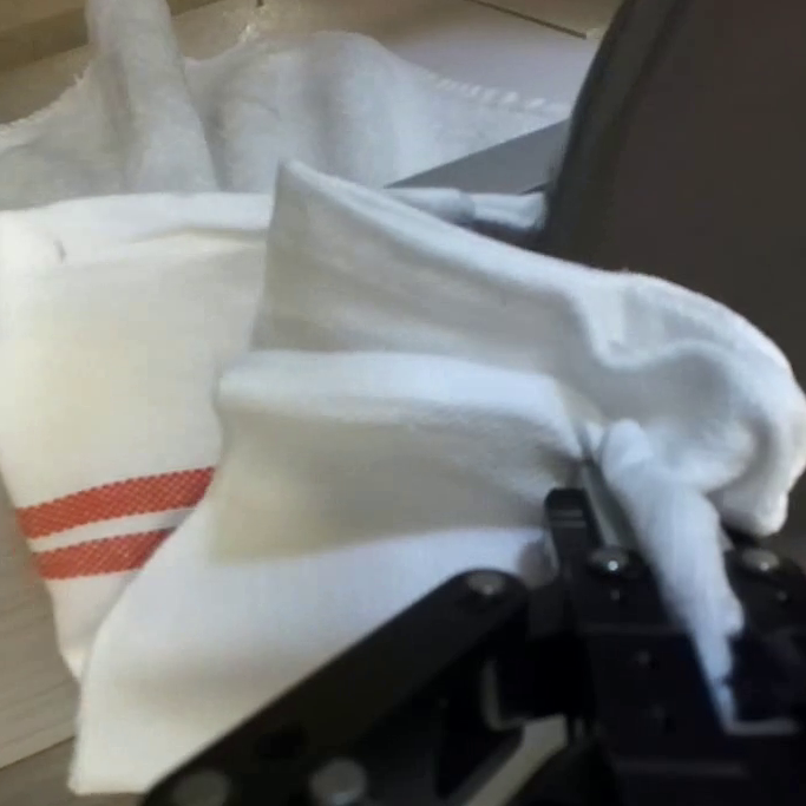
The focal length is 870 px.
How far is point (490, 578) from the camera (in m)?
0.12
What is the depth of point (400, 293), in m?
0.17
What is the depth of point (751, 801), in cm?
7.8
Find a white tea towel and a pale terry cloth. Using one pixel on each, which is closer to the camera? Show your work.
White tea towel: pixel (334, 444), depth ≈ 16.5 cm
Pale terry cloth: pixel (166, 125), depth ≈ 36.7 cm
Comparison: 16.5 < 36.7
Closer: white tea towel
